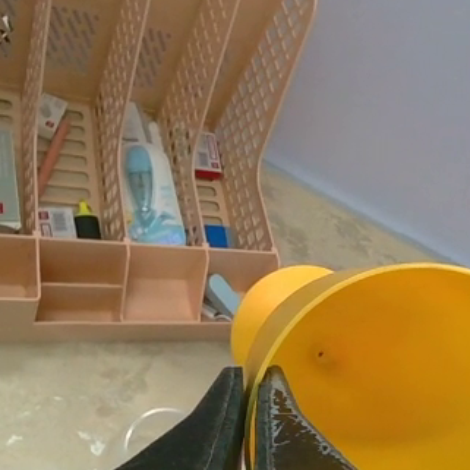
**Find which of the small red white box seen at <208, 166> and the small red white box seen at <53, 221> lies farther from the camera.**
The small red white box seen at <208, 166>

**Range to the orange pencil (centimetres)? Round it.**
62 cm

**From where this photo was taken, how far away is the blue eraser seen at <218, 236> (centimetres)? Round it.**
67 cm

